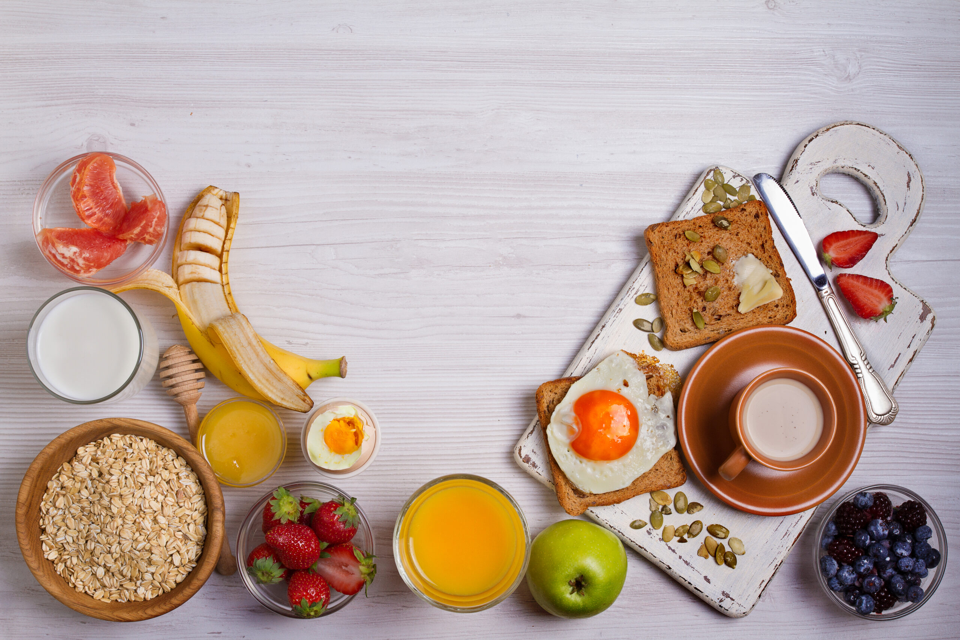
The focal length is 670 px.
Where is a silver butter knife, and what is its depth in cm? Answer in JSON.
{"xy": [827, 297], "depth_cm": 54.7}
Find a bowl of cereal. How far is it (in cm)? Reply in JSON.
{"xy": [120, 519], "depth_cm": 48.9}
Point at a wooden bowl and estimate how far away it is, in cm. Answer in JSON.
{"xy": [39, 486], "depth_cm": 49.0}
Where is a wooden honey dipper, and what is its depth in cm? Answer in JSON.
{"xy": [186, 394], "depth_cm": 52.9}
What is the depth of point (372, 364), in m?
0.557
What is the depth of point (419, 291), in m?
0.562
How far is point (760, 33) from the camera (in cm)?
58.6
